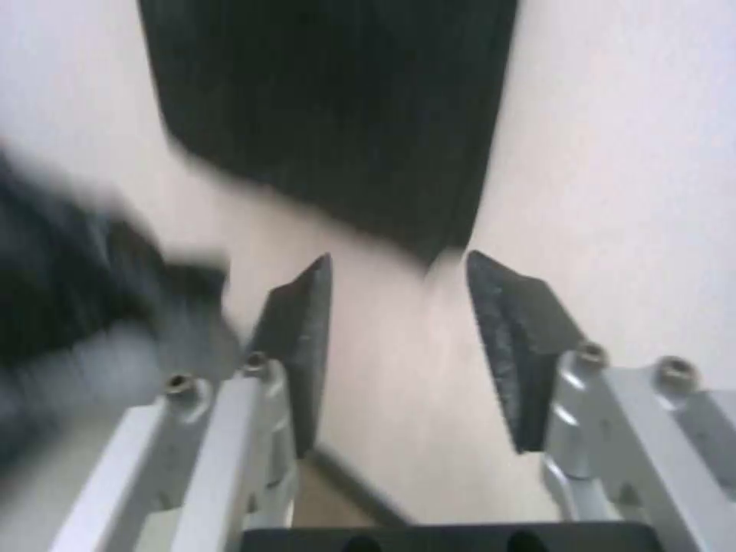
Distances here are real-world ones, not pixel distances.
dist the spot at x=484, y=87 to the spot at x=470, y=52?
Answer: 0.7 in.
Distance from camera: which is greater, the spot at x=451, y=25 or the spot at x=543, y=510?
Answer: The spot at x=543, y=510.
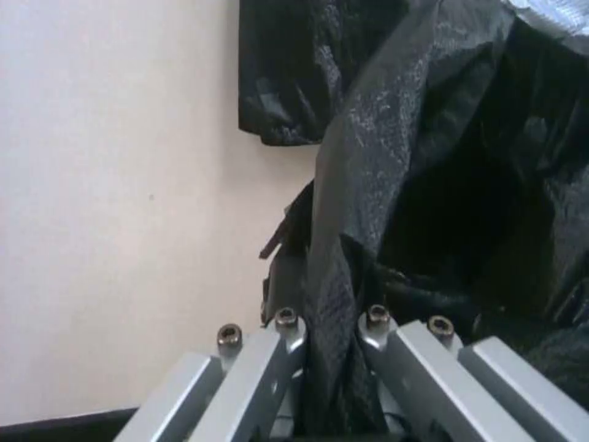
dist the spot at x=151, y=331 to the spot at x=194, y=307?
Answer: 2.8 in.
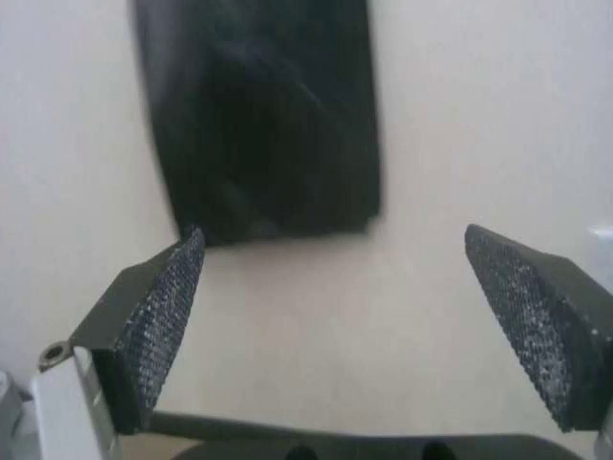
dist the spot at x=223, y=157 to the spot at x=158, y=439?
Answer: 23.6 in.
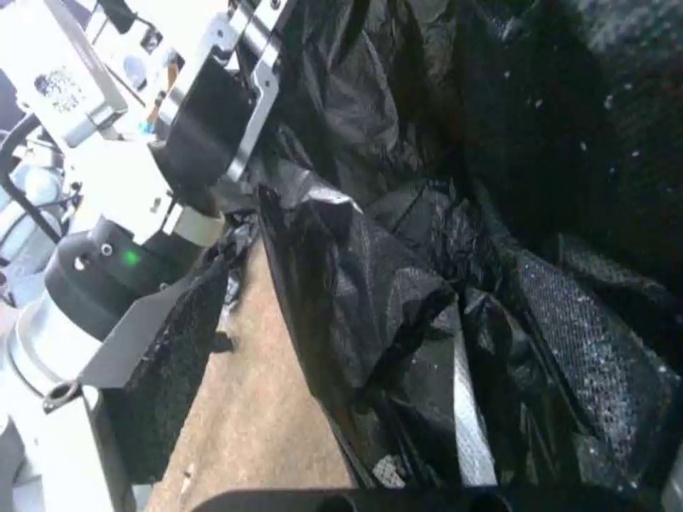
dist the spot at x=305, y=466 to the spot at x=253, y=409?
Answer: 7.8 in.
